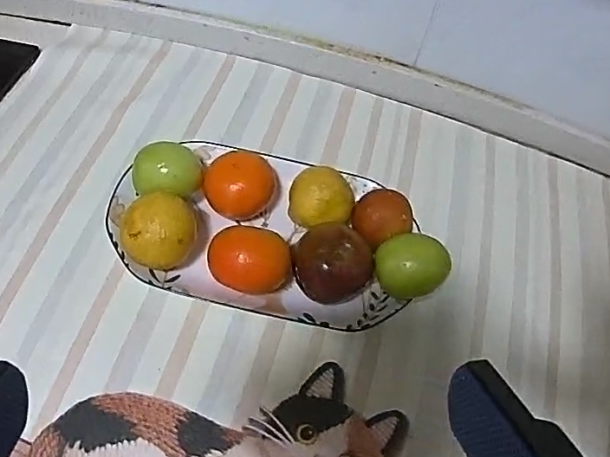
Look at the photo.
**Question:** Compared with the right side of the image, does the left side show more or less of the green apple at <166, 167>?
**Answer:** more

**Question:** Which of the orange at <248, 261> or the green apple would a wiper moving upward from the image's bottom border reach sooner?
**Answer:** the orange

**Question:** If the robot must leave behind whichever item appears nearer the bottom of the photo, which of the orange at <248, 261> or the green apple does it take?
**Answer:** the green apple

